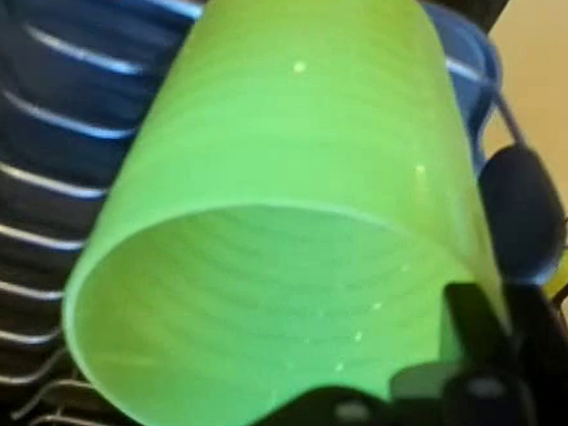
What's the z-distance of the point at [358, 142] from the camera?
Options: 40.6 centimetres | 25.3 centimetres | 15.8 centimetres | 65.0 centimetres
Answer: 15.8 centimetres
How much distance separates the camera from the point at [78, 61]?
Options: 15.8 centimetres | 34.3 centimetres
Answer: 34.3 centimetres
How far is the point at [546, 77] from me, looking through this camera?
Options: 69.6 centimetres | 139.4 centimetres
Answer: 69.6 centimetres
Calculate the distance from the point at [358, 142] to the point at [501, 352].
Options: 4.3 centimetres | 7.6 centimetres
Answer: 4.3 centimetres
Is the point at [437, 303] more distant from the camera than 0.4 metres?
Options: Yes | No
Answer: No
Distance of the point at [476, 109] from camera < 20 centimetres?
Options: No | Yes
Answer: No
